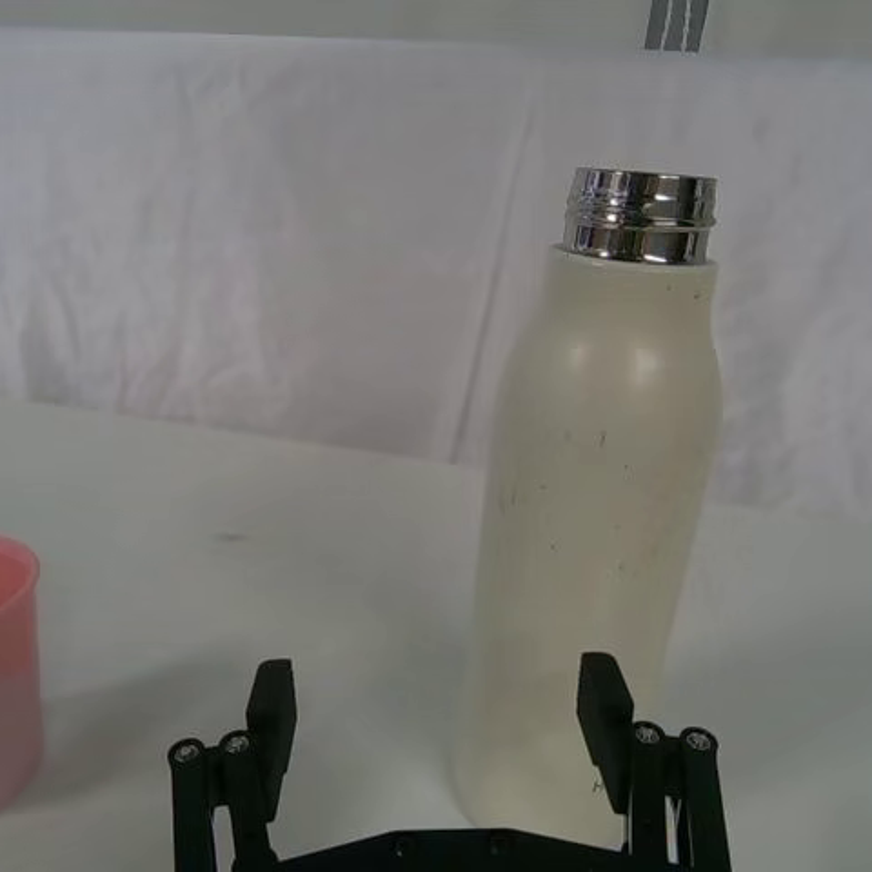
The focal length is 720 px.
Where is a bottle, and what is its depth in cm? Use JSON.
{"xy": [611, 395], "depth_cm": 18.6}
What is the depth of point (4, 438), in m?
0.57
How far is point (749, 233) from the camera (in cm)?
52.9
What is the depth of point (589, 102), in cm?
52.0
